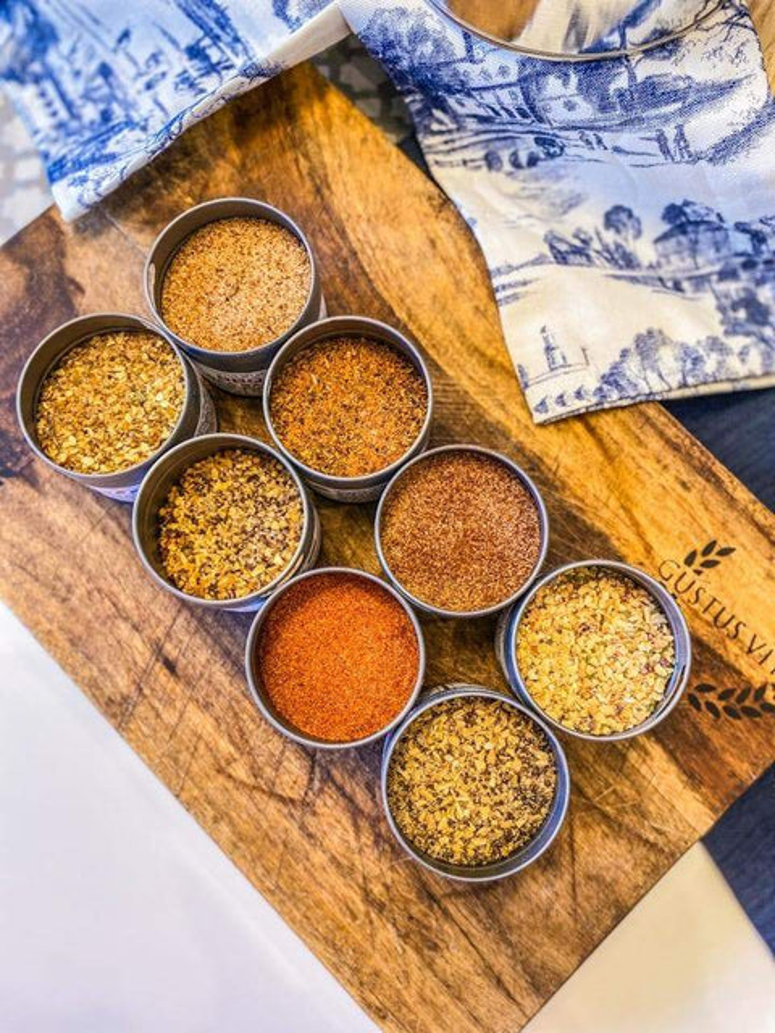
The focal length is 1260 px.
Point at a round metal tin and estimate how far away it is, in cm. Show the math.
Pixel: (76, 336)
Edges: (31, 355), (209, 433)
Size in pixels = sqrt((209 - 31)**2 + (433 - 355)**2) = 194 px
Physical size ~ 7.1 cm
Distance from the camera = focal length * physical size / size in pixels = 1260 * 7.1 / 194 = 46.1 cm
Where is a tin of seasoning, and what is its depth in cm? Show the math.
Pixel: (110, 401)
Edges: (16, 401), (212, 404)
Size in pixels = sqrt((212 - 16)**2 + (404 - 401)**2) = 196 px
Physical size ~ 7.3 cm
Distance from the camera = focal length * physical size / size in pixels = 1260 * 7.3 / 196 = 46.9 cm
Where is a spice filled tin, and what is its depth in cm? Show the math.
Pixel: (222, 359)
Edges: (205, 202), (257, 394)
Size in pixels = sqrt((257 - 205)**2 + (394 - 202)**2) = 199 px
Physical size ~ 7.4 cm
Distance from the camera = focal length * physical size / size in pixels = 1260 * 7.4 / 199 = 46.9 cm
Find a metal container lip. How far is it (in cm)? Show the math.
Pixel: (523, 851)
Edges: (436, 688), (515, 874)
Size in pixels = sqrt((515 - 436)**2 + (874 - 688)**2) = 202 px
Physical size ~ 7.1 cm
Distance from the camera = focal length * physical size / size in pixels = 1260 * 7.1 / 202 = 44.3 cm
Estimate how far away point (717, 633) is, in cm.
46.7
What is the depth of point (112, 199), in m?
0.493
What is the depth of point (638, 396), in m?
0.477
